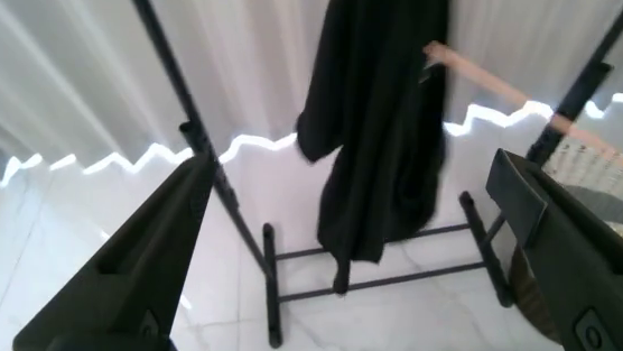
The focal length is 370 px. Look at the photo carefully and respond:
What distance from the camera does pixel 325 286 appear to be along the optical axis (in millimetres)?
1173

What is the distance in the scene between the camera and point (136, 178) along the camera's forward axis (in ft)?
4.855

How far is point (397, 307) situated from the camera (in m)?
1.118

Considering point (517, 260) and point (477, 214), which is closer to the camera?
point (517, 260)

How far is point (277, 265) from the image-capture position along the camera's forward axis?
1.229 m

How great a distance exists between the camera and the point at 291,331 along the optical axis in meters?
1.107

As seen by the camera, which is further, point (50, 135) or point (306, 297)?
point (50, 135)

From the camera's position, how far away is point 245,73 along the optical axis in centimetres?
130.0

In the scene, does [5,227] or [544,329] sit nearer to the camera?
[544,329]

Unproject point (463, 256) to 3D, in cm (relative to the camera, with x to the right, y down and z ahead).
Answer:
(50.6, 26.8, 119.3)

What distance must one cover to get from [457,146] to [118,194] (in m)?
1.355

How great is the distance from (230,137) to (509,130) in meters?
1.154

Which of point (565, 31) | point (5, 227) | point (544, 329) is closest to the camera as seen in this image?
point (544, 329)

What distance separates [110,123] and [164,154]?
0.743ft

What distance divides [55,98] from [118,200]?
419 millimetres

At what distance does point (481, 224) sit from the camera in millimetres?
1220

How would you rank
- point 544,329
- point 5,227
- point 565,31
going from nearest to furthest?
point 544,329
point 565,31
point 5,227

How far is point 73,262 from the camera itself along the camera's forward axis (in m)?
1.290

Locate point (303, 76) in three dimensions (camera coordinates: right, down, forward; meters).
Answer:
(-0.027, -0.357, 1.322)

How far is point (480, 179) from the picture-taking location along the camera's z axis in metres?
1.350

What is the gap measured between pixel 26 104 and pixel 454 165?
157.6 cm

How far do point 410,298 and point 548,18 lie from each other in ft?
3.407

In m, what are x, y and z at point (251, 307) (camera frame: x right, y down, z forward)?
(-0.186, 0.416, 1.156)
